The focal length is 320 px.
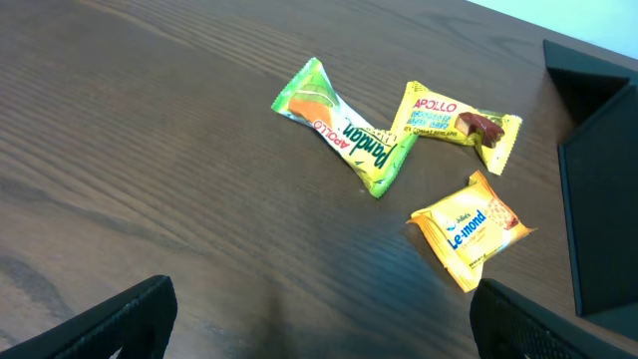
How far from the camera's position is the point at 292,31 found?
373mm

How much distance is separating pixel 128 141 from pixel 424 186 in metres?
0.236

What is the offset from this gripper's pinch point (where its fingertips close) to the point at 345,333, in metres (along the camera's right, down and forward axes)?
(0.015, 0.057, 0.095)

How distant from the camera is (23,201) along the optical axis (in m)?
0.206

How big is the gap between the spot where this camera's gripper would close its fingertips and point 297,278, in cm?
11.4

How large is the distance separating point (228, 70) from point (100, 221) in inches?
7.05

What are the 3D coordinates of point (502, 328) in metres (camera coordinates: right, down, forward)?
(0.045, 0.037, 0.080)

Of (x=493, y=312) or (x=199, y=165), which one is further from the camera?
(x=199, y=165)

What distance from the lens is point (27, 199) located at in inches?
8.13

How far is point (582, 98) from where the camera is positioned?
15.10 inches

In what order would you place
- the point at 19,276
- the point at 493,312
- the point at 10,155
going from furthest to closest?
the point at 10,155 > the point at 19,276 > the point at 493,312

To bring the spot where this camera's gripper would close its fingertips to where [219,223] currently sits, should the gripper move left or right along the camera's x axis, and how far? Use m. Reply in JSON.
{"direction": "left", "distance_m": 0.068}

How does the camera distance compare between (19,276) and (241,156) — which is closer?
(19,276)

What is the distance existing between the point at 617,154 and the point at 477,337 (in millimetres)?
245

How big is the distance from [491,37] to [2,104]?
0.541 metres

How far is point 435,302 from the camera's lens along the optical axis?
210 millimetres

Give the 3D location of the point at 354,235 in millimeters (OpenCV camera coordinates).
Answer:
(23, 39, 229)

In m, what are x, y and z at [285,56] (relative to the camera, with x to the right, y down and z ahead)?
(-0.039, -0.131, 0.342)

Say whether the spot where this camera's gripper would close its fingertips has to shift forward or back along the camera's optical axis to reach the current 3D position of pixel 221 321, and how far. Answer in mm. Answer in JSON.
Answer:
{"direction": "forward", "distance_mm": 88}

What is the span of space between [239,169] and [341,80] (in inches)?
5.98

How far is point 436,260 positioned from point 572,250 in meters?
0.118

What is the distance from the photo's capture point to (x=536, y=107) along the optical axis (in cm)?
36.2

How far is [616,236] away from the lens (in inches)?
8.53

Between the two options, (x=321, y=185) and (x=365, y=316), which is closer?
(x=365, y=316)

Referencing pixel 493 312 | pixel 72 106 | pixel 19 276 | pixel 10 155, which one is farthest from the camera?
pixel 72 106

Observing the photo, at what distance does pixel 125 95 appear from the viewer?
0.273m

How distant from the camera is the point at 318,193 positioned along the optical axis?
24.5 centimetres
